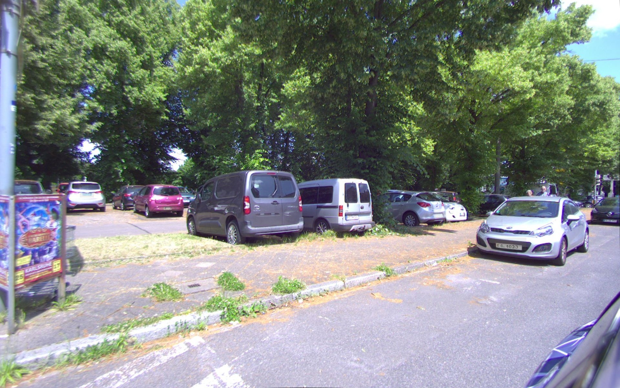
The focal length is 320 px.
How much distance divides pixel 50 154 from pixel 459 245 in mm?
32105

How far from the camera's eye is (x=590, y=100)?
62.3 ft

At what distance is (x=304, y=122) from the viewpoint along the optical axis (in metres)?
12.3

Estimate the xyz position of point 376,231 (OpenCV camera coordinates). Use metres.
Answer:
(2.16, 1.22, 9.81)

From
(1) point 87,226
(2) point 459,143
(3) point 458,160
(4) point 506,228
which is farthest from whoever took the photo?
(2) point 459,143

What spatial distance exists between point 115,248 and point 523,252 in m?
8.54

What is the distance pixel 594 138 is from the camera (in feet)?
72.4

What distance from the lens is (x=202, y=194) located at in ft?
30.3

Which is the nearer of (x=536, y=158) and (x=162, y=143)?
(x=536, y=158)

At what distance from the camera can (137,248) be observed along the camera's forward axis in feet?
21.5

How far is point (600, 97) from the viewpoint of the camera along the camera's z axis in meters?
19.1

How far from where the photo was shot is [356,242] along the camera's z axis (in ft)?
27.3

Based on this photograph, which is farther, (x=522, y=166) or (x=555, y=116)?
(x=522, y=166)

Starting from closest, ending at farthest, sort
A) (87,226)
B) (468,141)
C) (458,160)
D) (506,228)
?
1. (506,228)
2. (87,226)
3. (468,141)
4. (458,160)

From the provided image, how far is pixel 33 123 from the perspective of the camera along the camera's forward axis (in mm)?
13056

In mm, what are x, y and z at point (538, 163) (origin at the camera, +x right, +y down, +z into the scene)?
(16301, -1800, 22483)

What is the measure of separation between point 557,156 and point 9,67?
1133 inches

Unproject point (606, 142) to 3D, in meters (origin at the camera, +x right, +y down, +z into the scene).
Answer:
(22.56, -3.48, 24.05)

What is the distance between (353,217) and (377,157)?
98.1 inches

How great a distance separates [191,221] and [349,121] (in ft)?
19.1

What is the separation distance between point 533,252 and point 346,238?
4.20 m

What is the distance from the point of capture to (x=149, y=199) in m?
14.4

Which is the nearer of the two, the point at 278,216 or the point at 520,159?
the point at 278,216
